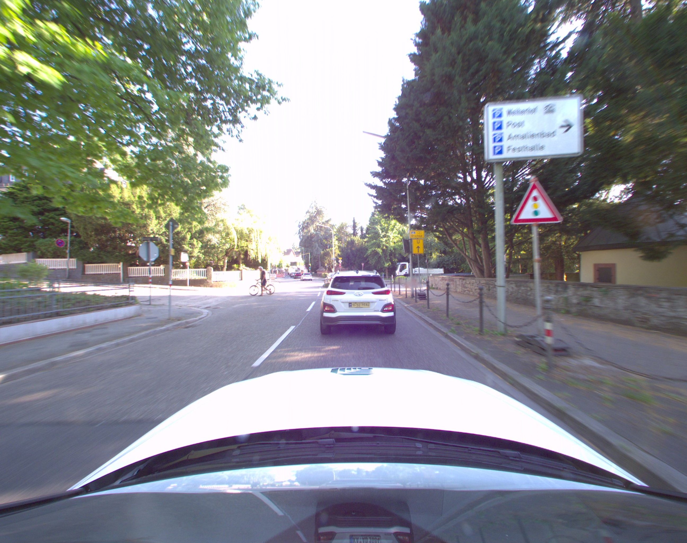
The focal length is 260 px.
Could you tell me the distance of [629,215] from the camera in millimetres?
7079

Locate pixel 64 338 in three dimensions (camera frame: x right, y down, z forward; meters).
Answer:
(-6.59, 1.57, 5.97)

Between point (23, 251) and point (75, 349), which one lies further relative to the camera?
point (23, 251)

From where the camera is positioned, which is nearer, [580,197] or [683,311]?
[683,311]

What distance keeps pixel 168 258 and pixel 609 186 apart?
1028 inches

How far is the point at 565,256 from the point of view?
720 inches

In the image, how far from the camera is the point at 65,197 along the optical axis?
31.2 ft

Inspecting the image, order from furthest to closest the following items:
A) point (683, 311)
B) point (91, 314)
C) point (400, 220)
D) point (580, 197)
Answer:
1. point (400, 220)
2. point (580, 197)
3. point (91, 314)
4. point (683, 311)

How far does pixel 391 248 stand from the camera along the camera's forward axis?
4778 centimetres

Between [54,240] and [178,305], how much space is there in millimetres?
17724

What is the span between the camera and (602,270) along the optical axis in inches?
420

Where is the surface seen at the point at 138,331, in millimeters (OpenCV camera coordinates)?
(-5427, 1578, 6648)

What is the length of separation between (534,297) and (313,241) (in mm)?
72378

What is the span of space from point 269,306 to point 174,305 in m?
5.21

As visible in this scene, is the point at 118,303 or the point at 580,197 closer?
the point at 118,303

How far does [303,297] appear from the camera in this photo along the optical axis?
14.9 m

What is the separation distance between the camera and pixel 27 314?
603 centimetres

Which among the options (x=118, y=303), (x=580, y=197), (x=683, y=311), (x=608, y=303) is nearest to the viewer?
(x=683, y=311)

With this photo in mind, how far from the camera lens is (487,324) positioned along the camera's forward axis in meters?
6.51

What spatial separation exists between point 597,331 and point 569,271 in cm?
2068

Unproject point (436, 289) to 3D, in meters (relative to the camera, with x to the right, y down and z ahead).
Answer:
(6.58, 1.40, 19.13)

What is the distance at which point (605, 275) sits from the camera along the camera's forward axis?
1057 centimetres

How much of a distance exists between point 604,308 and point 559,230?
816 cm
